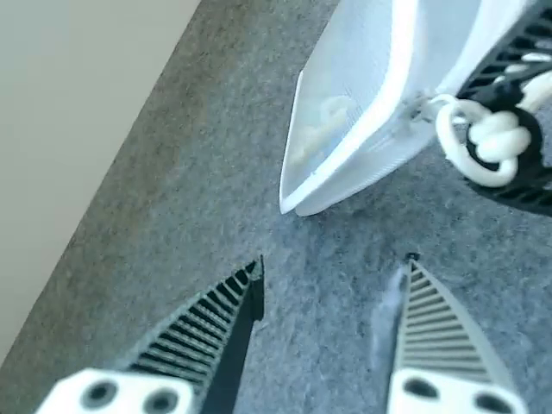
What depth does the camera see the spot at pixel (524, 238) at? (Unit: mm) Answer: Somewhere near 218 millimetres.
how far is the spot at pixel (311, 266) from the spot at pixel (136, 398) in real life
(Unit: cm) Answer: Close to 21.6 centimetres.
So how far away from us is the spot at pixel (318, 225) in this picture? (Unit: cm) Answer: About 29.2 centimetres.
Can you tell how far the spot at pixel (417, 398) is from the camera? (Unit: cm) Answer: 6.9 centimetres, roughly.
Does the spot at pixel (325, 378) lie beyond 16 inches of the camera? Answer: Nope
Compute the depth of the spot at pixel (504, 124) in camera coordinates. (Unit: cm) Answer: The camera is 9.2 centimetres from the spot at pixel (504, 124).
